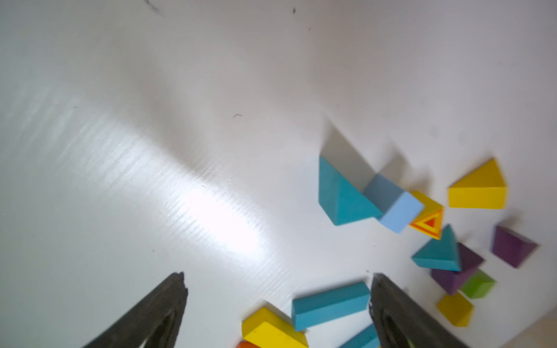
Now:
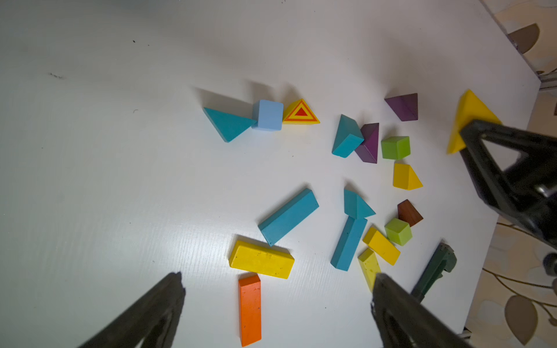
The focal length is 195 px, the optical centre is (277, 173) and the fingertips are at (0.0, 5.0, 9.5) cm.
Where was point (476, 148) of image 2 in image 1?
out of view
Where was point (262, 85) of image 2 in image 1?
[403, 157]
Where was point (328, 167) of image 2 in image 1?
[397, 269]
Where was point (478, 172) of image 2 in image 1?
out of view
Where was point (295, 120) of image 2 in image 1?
[419, 228]
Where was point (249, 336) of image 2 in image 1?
out of view
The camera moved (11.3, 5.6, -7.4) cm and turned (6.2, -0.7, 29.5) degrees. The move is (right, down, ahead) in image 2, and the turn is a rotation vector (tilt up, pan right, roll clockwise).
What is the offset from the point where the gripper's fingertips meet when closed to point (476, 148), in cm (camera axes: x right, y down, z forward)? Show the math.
In image 1: out of view, so can't triangulate
Depth by eye ≈ 17.9 cm
Right of the camera = (x - centre x) × depth / focal length = (476 - 277) × 17.9 / 195 = 18.3 cm
Down from the camera = (y - centre y) × depth / focal length = (148 - 173) × 17.9 / 195 = -2.3 cm
From the fingertips = (right, down, depth) - fingertips = (18.3, -2.3, 17.9) - (0.0, 5.0, 9.5) = (18.3, -7.3, 8.4) cm
Between the fingers? no
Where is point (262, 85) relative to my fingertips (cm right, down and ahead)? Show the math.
In image 1: (403, 157)
Lens distortion: small
Without the rotation = (403, 157) rotated by (-6.2, 0.7, -29.5) degrees = (385, 117)
Parallax in x = 385 - 262 = 123 px
Pixels from centre = 385 - 277 = 108 px
Depth = (focal length × move right - pixels from centre × move ahead) / parallax = (195 × 11.3 - 108 × (-7.4)) / 123 = (2203.5 - (-799.2)) / 123 = 3002.7 / 123 = 24.4 cm
Right of the camera ≈ -1.9 cm
Down from the camera ≈ -10.4 cm
From the fingertips = (right, down, depth) - fingertips = (-1.9, -10.4, 24.4) - (0.0, 5.0, 9.5) = (-1.9, -15.4, 14.9) cm
Between the fingers? no
